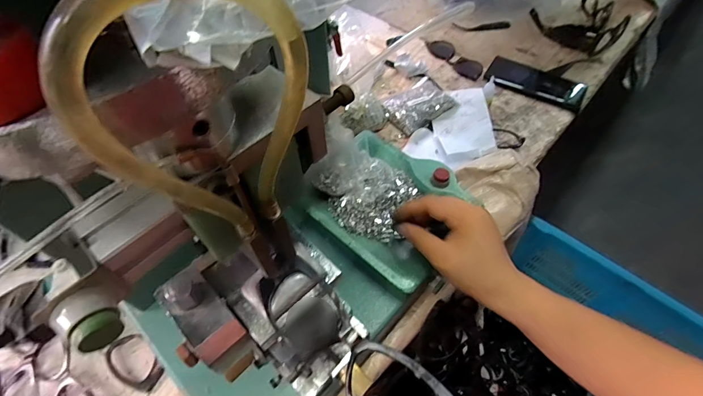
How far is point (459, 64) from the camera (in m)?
0.857
